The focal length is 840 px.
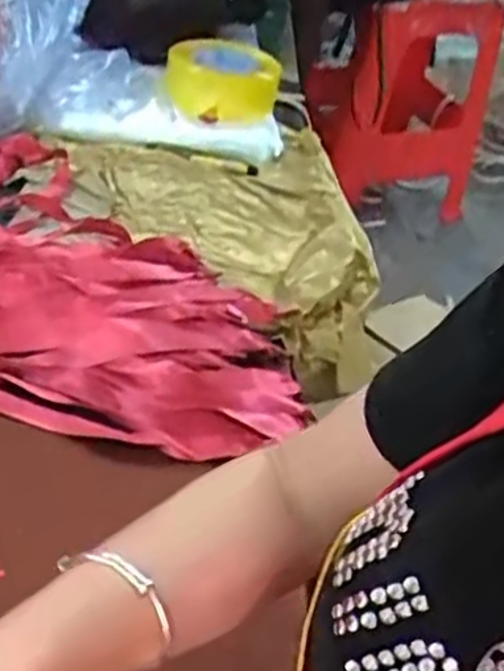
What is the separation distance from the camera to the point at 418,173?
209.8cm

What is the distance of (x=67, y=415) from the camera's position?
0.592 m

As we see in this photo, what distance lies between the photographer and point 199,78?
1.043 m

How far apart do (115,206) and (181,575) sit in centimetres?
53.5

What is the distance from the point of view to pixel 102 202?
840 millimetres

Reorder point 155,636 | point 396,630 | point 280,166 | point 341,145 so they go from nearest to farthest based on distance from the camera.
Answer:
1. point 396,630
2. point 155,636
3. point 280,166
4. point 341,145

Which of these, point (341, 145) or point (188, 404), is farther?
point (341, 145)

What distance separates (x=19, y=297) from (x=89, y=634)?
39.2cm

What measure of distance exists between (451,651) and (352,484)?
140 millimetres

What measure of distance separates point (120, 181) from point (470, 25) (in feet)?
4.389

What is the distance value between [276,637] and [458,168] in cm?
179.2

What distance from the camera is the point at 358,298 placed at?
78.8cm

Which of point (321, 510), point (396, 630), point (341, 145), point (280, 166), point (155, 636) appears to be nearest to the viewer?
point (396, 630)

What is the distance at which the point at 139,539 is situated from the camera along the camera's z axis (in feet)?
1.201

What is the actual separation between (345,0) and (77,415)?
1.138 metres

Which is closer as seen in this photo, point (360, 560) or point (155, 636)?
point (360, 560)

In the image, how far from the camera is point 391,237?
232.0 centimetres

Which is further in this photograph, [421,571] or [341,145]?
[341,145]

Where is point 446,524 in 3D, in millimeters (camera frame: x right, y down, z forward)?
(58, 57, 256)

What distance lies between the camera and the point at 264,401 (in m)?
0.644

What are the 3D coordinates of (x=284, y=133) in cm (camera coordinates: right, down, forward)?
(3.4, -23.1, 103.2)

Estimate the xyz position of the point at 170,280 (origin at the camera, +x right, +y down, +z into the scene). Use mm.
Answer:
(-68, -45, 706)

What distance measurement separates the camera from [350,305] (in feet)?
2.554
